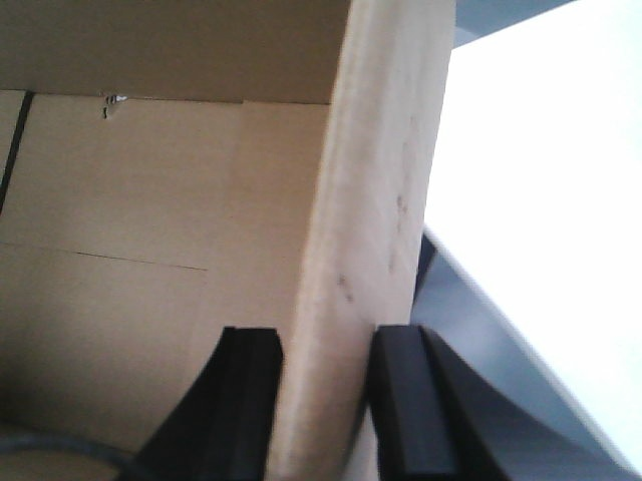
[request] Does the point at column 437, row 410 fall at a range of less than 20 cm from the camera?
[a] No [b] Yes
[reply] b
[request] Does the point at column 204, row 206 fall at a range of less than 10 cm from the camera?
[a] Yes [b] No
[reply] b
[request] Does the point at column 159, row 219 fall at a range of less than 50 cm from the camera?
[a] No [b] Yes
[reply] b
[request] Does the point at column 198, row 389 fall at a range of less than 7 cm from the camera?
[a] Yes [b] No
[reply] b
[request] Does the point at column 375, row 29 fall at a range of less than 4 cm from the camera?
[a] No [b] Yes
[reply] a
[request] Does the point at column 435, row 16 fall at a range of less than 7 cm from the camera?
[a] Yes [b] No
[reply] b
